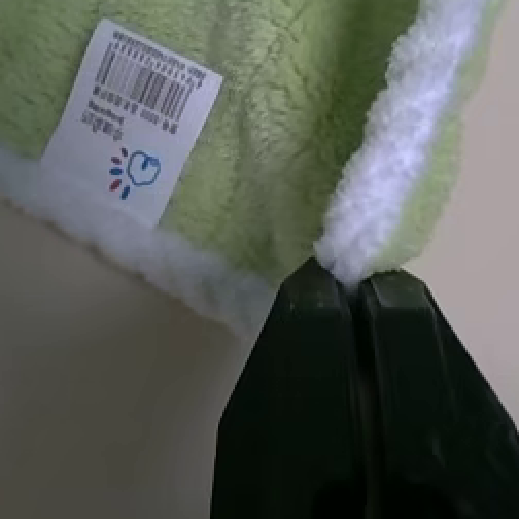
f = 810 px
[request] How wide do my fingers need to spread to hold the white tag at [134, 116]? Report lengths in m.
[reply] around 0.024 m
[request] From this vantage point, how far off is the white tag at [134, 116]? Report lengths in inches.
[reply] around 6.0 in
